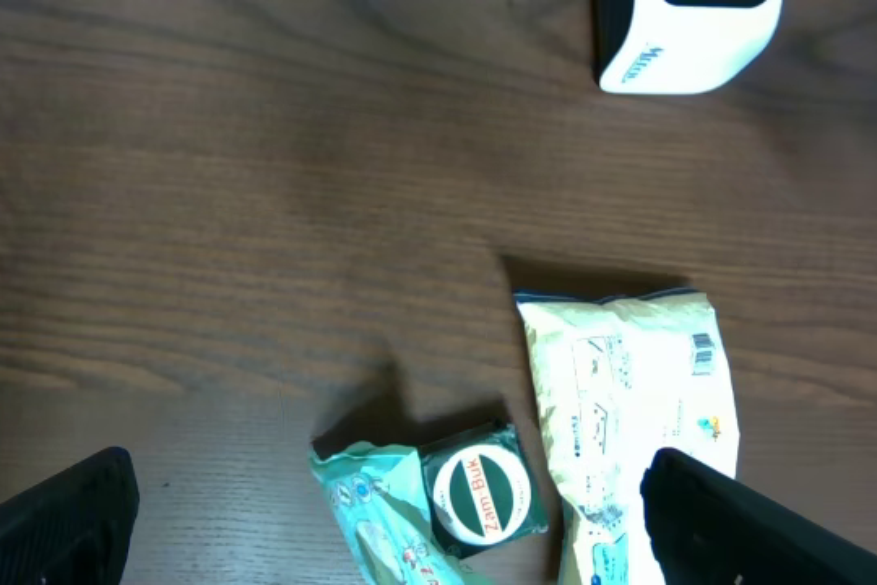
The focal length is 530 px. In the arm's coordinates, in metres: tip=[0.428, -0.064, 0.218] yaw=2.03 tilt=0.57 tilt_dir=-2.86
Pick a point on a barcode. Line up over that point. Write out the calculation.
Barcode: at (700, 340)
Going straight down, the gripper lands at: (340, 389)
Error right in the image ≈ 0.199 m
Error up in the image ≈ 0.031 m
Image right, in the arm's axes = (cos(yaw), sin(yaw)) = (cos(2.03), sin(2.03)) = (-0.443, 0.896)
Image up, in the arm's axes = (-sin(yaw), cos(yaw)) = (-0.896, -0.443)
Move = error right * image right + error up * image up = 0.199 * (-0.443, 0.896) + 0.031 * (-0.896, -0.443) = (-0.116, 0.165) m
New position = tip + move = (0.428, -0.064) + (-0.116, 0.165) = (0.312, 0.101) m
Length of the move = sqrt((-0.116)^2 + 0.165^2) = 0.202 m
Lined up to begin with (within 0.02 m)? 0.202 >= 0.02, so no
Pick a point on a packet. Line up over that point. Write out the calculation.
Packet: at (629, 363)
Going straight down, the gripper lands at: (340, 389)
Error right in the image ≈ 0.148 m
Error up in the image ≈ 0.018 m
Image right, in the arm's axes = (cos(yaw), sin(yaw)) = (cos(2.03), sin(2.03)) = (-0.443, 0.896)
Image up, in the arm's axes = (-sin(yaw), cos(yaw)) = (-0.896, -0.443)
Move = error right * image right + error up * image up = 0.148 * (-0.443, 0.896) + 0.018 * (-0.896, -0.443) = (-0.082, 0.125) m
New position = tip + move = (0.428, -0.064) + (-0.082, 0.125) = (0.346, 0.061) m
Length of the move = sqrt((-0.082)^2 + 0.125^2) = 0.149 m
Lined up to begin with (within 0.02 m)? 0.149 >= 0.02, so no
